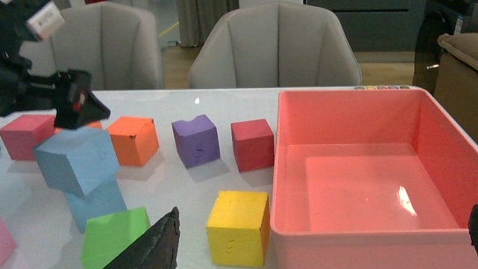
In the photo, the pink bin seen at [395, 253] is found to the right of the gripper.
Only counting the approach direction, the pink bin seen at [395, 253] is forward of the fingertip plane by 148 millimetres.
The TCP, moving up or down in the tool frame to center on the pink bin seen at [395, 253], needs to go 182 millimetres down.
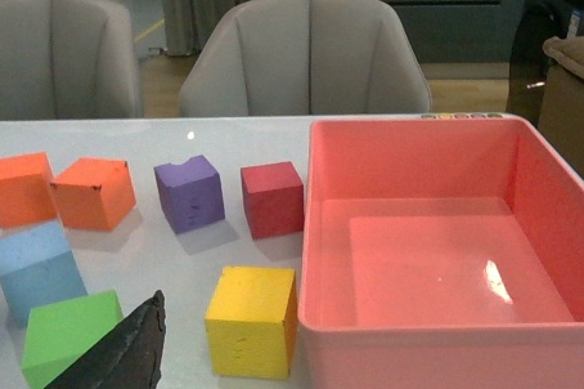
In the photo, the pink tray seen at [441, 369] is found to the right of the gripper.
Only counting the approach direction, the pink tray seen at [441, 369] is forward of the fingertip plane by 149 millimetres.
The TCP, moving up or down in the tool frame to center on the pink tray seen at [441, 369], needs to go 192 millimetres down.
